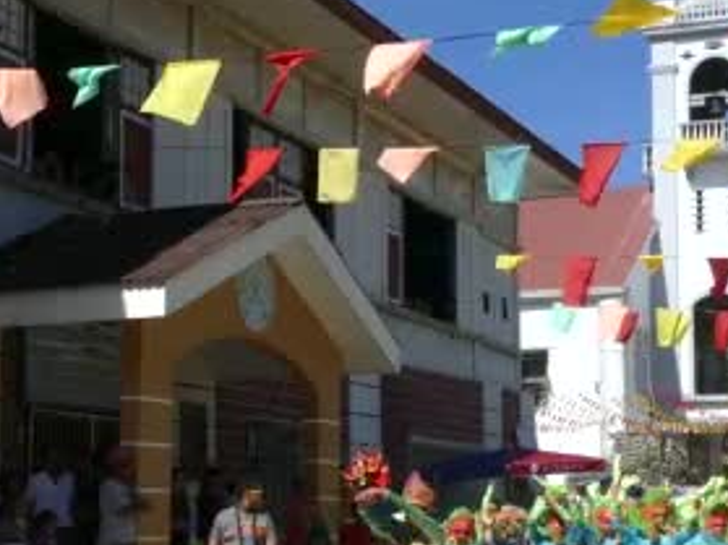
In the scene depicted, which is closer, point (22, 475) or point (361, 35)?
point (22, 475)

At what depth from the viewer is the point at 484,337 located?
24.7 metres

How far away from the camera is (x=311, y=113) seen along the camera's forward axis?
19887 mm

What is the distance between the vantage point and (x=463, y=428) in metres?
23.7

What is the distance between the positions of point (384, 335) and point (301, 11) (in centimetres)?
372

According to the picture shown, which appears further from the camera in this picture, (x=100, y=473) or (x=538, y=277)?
(x=538, y=277)

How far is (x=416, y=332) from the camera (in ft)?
73.5

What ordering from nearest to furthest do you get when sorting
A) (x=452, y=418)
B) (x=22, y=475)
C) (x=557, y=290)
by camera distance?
(x=22, y=475), (x=452, y=418), (x=557, y=290)

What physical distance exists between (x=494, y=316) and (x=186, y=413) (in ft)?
31.4

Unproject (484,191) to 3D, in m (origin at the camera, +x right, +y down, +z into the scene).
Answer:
(1.87, -1.26, 25.56)

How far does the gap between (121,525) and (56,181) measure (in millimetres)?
3523

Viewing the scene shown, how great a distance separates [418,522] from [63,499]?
487 centimetres

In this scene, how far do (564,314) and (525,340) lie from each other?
19.4 m

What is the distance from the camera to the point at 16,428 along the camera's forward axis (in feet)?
45.4

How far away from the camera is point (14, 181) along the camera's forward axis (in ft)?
46.0

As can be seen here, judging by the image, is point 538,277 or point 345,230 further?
point 538,277

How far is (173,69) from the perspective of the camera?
12.0 meters

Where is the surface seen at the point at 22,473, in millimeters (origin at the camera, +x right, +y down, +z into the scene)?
(-2853, 1682, 13904)

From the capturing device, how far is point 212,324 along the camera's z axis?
13881 millimetres

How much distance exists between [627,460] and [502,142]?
62.5 feet

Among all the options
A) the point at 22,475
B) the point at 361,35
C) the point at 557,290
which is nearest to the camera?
the point at 22,475

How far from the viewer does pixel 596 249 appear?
4421 cm

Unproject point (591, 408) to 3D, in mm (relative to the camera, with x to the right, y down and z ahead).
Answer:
(5579, 3335, 40165)
